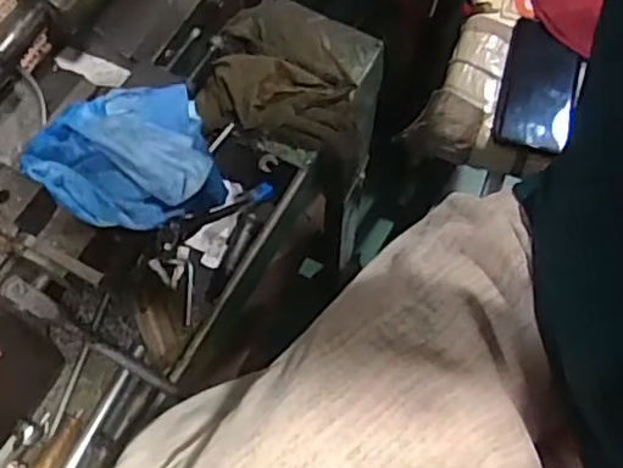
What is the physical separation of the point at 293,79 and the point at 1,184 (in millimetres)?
322

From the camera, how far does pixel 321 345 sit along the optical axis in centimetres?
41.9

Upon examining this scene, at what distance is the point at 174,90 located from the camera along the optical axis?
0.49m

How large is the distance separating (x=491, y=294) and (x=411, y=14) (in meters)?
0.86

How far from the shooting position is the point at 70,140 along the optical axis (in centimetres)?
45.1

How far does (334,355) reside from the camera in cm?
41.0

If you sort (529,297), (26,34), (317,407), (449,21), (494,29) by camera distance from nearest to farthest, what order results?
(317,407)
(529,297)
(26,34)
(494,29)
(449,21)

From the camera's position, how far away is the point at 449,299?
428 mm

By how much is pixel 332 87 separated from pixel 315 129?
0.159 feet

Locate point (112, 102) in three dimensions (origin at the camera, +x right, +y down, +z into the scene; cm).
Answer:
(-13.1, -8.6, 46.3)

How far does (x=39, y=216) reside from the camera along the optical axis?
1.479ft

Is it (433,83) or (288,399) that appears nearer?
(288,399)

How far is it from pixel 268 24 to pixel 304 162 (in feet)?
0.48

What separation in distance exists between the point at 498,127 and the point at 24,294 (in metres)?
0.48

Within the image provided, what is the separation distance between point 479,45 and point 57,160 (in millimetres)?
487

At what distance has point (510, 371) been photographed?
41.5cm

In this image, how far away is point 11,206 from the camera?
41.6 cm

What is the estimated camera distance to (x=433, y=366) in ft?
1.30

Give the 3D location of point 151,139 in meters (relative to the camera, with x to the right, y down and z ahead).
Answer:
(-0.105, -0.062, 0.463)

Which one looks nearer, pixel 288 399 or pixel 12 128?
pixel 288 399

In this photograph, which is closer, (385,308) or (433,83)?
(385,308)

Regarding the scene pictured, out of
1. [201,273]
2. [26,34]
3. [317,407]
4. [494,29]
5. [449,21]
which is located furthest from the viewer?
[449,21]

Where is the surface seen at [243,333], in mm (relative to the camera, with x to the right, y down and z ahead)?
(-120, 175, 1235)
